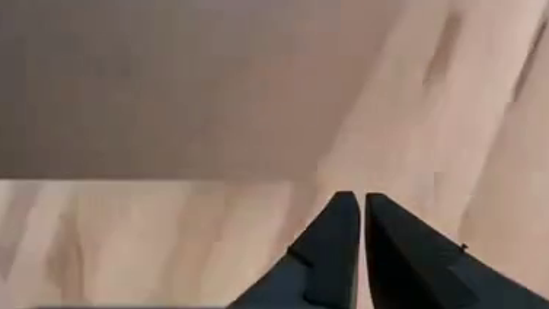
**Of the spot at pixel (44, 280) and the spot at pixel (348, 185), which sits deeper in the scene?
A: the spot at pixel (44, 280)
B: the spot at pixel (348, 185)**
A: the spot at pixel (44, 280)

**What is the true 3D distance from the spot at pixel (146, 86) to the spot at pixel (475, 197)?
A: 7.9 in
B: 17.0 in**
A: 7.9 in

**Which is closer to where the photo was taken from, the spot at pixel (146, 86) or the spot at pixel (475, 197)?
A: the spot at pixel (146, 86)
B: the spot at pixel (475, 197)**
B: the spot at pixel (475, 197)

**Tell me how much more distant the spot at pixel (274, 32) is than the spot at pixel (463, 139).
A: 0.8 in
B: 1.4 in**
B: 1.4 in

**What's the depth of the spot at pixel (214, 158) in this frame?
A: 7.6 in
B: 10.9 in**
B: 10.9 in

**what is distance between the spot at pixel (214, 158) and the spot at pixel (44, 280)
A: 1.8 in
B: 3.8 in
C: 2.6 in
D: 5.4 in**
D: 5.4 in

